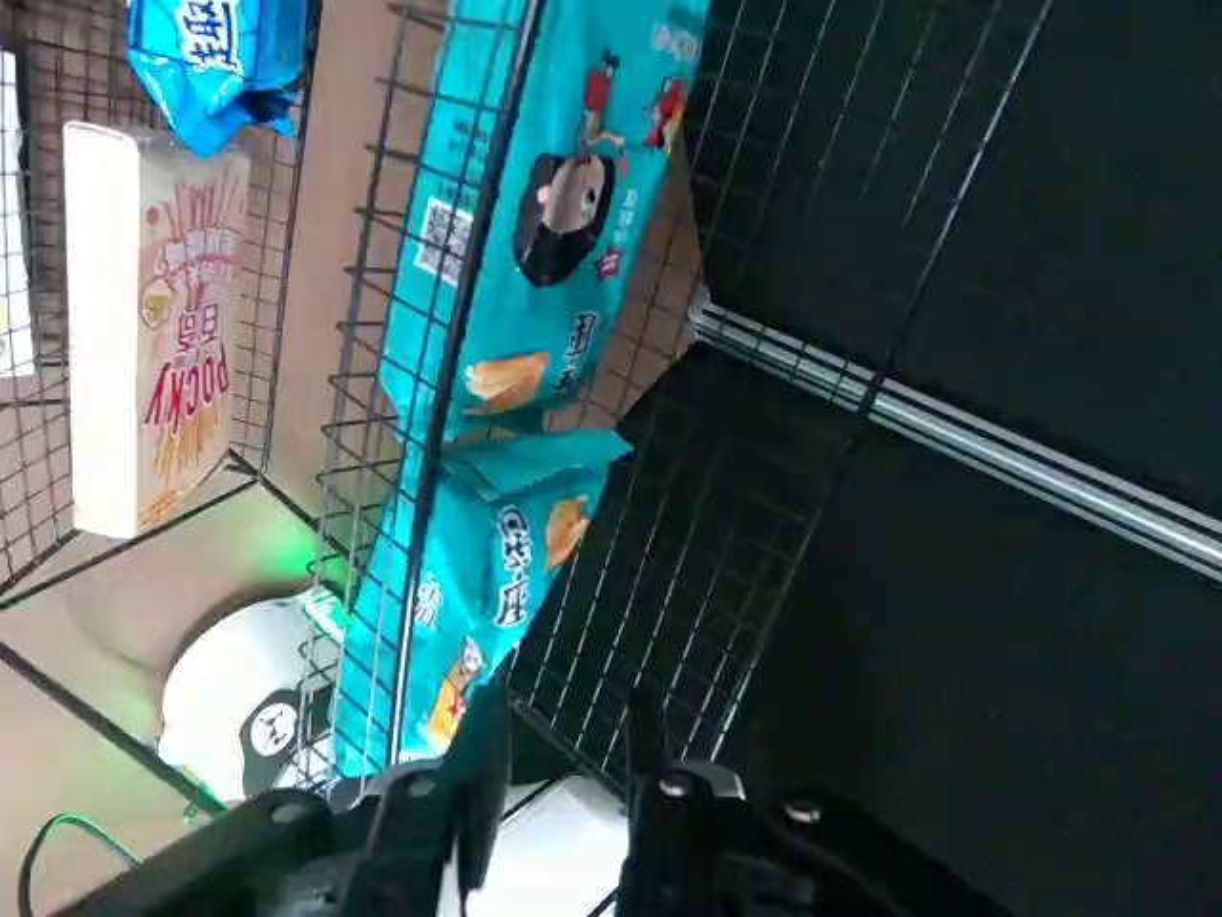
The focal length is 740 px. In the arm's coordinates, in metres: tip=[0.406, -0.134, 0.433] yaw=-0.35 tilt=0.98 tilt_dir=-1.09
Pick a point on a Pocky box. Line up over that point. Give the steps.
Pocky box: at (153, 323)
Going straight down, the gripper lands at: (137, 345)
Offset right in the picture ≈ 0.008 m
Offset up in the picture ≈ 0.003 m
Picture right, in the arm's axes = (cos(yaw), sin(yaw)) = (cos(-0.35), sin(-0.35)) = (0.939, -0.343)
Picture up, in the arm's axes = (-sin(yaw), cos(yaw)) = (0.343, 0.939)
Move = offset right · picture right + offset up · picture up = 0.008 · (0.939, -0.343) + 0.003 · (0.343, 0.939) = (0.009, 0.000) m
New position = tip + move = (0.406, -0.134) + (0.009, 0.000) = (0.415, -0.134) m
Distance to move = √(0.009² + 0.000²) = 0.009 m
Lined up already (within 0.02 m)? 0.009 < 0.02, so yes
